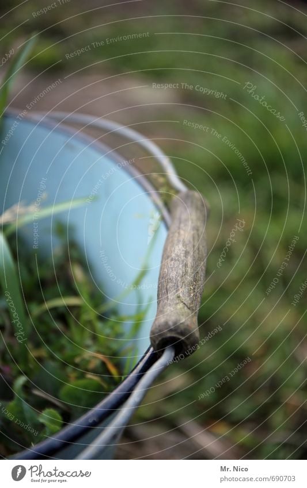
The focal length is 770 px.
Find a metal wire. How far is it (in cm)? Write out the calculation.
Pixel: (125, 134)
Edges: (35, 112), (186, 187)
Span in pixels = √((186 - 35)² + (187 - 112)²) = 169 px
Actual span ≈ 10.9 cm
Distance from the camera = focal length × actual span / span in pixels = 770 × 10.9 / 169 = 49.7 cm
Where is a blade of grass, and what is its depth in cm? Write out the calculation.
Pixel: (44, 214)
Edges: (4, 230), (85, 198)
Span in pixels = √((85 - 4)² + (230 - 198)²) = 87 px
Actual span ≈ 6.0 cm
Distance from the camera = focal length × actual span / span in pixels = 770 × 6.0 / 87 = 53.1 cm
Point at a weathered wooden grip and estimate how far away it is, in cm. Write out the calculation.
Pixel: (181, 275)
Edges: (177, 353), (192, 191)
Span in pixels = √((192 - 177)² + (353 - 191)²) = 163 px
Actual span ≈ 8.7 cm
Distance from the camera = focal length × actual span / span in pixels = 770 × 8.7 / 163 = 41.1 cm
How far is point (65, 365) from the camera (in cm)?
48.8
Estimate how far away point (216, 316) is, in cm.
68.3
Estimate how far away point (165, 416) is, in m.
0.62
